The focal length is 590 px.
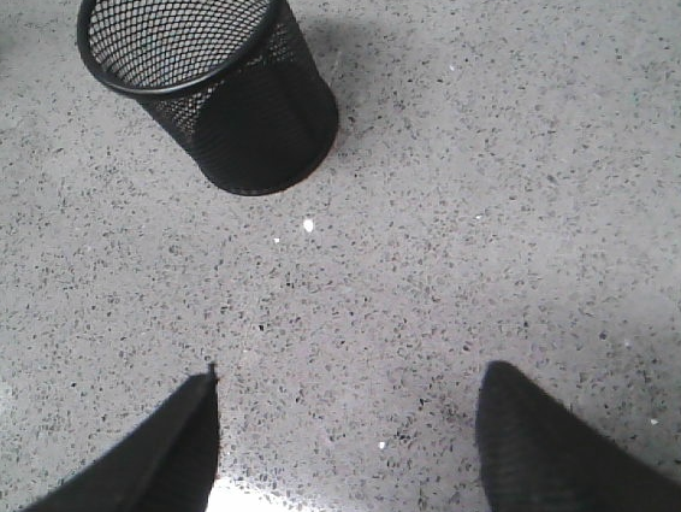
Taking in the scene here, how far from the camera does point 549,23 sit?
303 millimetres

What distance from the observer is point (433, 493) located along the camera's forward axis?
241mm

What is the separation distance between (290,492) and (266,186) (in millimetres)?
146

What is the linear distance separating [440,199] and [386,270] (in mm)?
44

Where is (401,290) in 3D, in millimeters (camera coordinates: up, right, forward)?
(-16, 28, 274)

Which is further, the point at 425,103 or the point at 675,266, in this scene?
the point at 425,103

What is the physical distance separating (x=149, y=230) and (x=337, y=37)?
150mm

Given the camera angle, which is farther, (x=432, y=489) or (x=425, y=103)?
(x=425, y=103)

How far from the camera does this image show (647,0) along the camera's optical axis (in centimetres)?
29.4

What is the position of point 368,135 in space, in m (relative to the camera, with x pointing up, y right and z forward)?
(0.063, 0.015, 0.307)

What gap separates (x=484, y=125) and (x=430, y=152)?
0.030 metres

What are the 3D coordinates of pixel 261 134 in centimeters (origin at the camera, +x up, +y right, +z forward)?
(5.5, -3.5, 26.5)

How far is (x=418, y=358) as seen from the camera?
261 mm

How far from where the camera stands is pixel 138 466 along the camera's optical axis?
0.265 ft

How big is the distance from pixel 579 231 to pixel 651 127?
61 millimetres

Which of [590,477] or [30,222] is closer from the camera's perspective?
[590,477]

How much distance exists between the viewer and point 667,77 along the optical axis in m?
0.277

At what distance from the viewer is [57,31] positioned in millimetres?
389

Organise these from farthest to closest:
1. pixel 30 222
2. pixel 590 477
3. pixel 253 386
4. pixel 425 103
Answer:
pixel 30 222 → pixel 425 103 → pixel 253 386 → pixel 590 477

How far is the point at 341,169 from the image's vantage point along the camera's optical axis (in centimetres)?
30.4

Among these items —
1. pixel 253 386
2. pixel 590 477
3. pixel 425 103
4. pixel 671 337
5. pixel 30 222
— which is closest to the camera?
pixel 590 477

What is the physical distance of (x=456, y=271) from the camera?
0.887 ft
